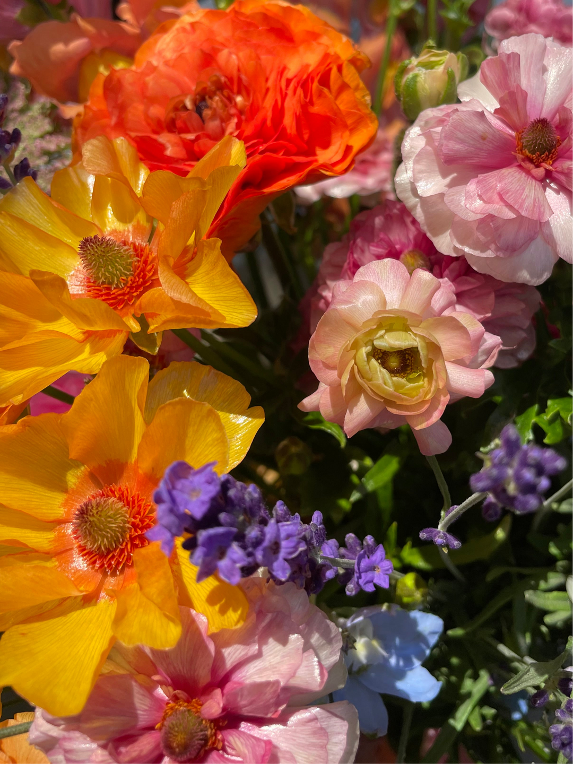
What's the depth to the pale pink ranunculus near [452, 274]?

28.2 cm

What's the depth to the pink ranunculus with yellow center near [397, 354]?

26.2 cm

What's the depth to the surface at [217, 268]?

25.4 cm

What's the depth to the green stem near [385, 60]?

36.3 cm

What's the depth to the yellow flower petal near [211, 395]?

25.3 cm

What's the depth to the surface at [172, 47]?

29.6 cm

